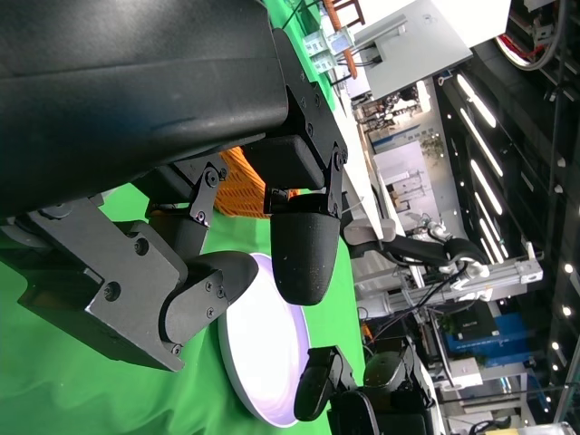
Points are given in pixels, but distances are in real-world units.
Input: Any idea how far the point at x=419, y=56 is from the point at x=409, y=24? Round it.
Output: 0.19 m.
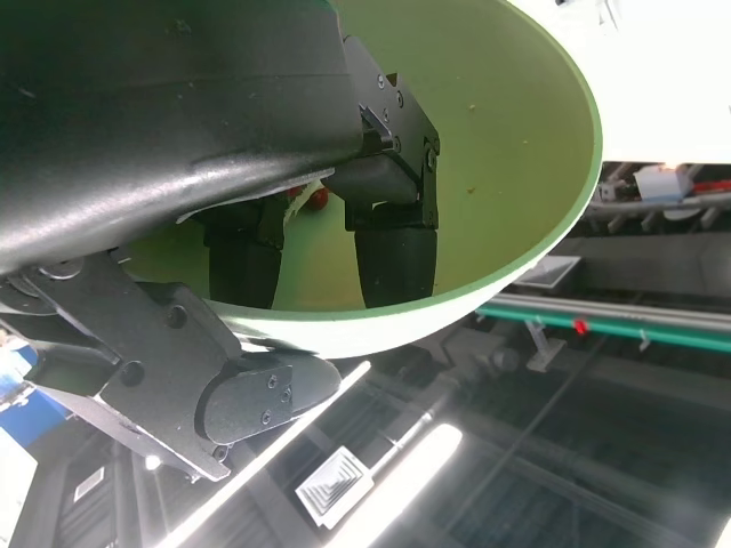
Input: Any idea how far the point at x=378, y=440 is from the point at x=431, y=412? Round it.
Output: 0.53 m.
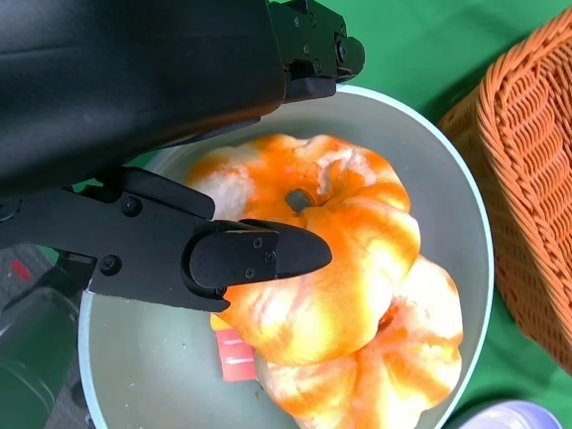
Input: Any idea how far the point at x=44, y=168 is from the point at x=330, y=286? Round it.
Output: 0.11 m.
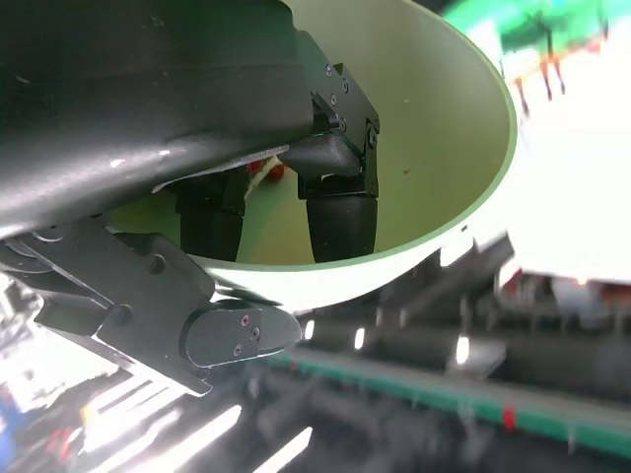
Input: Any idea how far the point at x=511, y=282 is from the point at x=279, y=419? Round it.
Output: 3.35 m.
